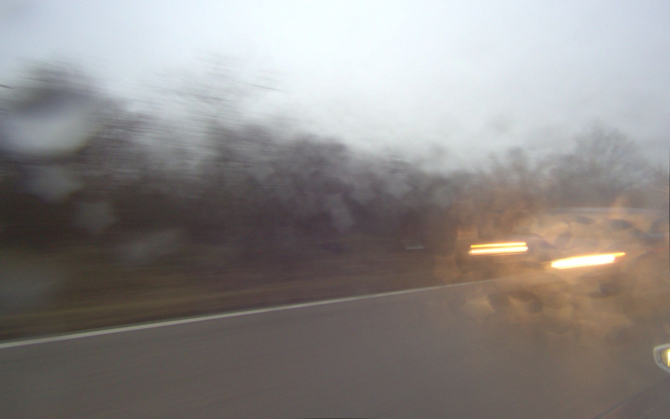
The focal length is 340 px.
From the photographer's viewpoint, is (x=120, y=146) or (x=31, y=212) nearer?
(x=31, y=212)

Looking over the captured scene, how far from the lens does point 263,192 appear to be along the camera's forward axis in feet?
33.5

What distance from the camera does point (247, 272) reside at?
26.7 ft

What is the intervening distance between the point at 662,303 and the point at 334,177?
8.35 m

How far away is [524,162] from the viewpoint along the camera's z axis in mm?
18436

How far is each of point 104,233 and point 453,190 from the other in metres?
12.3

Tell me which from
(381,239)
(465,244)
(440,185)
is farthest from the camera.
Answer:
(440,185)

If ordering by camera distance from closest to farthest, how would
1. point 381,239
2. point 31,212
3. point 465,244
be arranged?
1. point 31,212
2. point 381,239
3. point 465,244

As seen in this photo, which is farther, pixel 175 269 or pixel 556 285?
pixel 175 269

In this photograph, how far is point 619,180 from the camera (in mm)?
23220

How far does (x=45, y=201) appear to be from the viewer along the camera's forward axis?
24.7 feet

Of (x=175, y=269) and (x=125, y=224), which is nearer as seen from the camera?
(x=175, y=269)

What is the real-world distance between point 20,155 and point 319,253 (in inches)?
277

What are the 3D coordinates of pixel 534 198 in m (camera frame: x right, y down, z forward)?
(10.41, -0.70, 18.13)

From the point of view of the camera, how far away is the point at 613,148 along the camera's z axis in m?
25.8

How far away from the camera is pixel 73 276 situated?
21.7 ft

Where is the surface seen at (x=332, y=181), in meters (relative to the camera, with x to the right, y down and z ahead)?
(-0.15, -0.90, 10.58)

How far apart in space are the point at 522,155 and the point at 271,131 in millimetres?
16817

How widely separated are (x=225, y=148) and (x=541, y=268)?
8365mm

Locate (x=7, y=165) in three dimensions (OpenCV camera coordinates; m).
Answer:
(-7.37, -0.99, 7.66)

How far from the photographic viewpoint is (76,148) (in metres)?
7.96

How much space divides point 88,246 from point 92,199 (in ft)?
3.56

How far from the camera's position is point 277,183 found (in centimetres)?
1039
